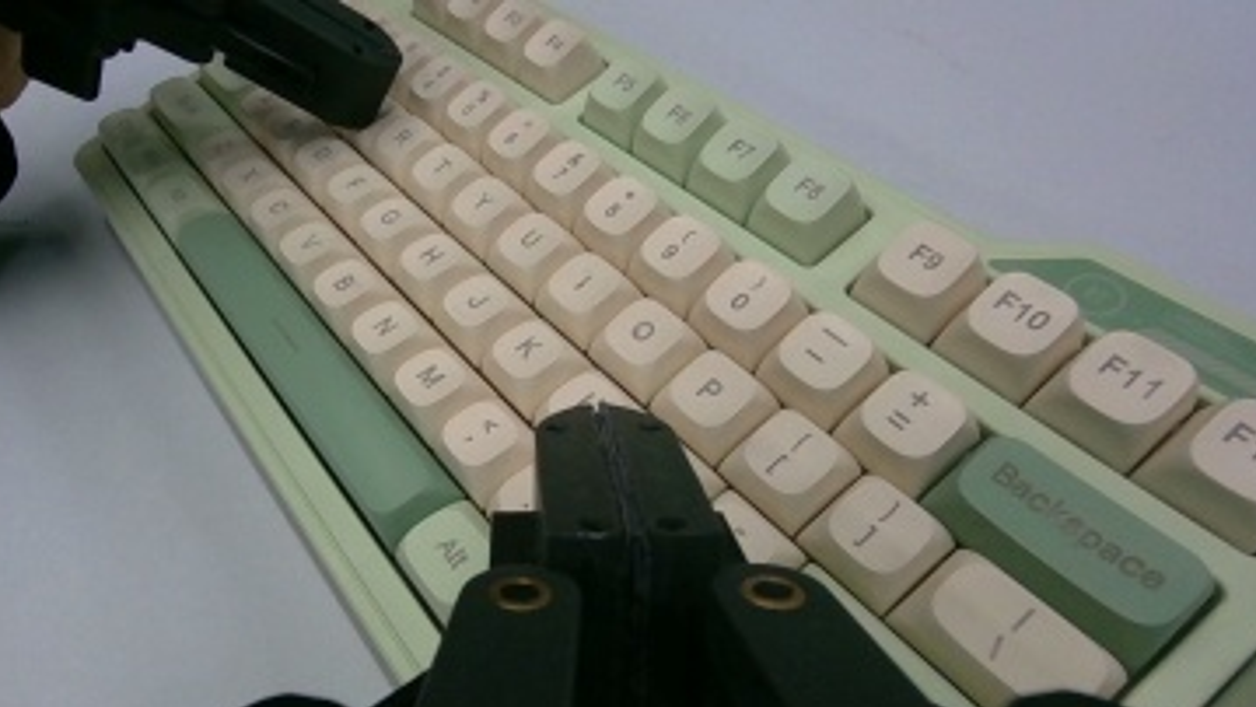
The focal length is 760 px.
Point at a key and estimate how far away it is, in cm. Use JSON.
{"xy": [991, 638], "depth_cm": 10.8}
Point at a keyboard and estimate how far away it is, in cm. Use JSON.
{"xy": [967, 411], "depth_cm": 12.4}
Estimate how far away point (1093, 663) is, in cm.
10.4
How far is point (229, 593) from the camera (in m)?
0.170
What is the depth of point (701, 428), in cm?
13.7
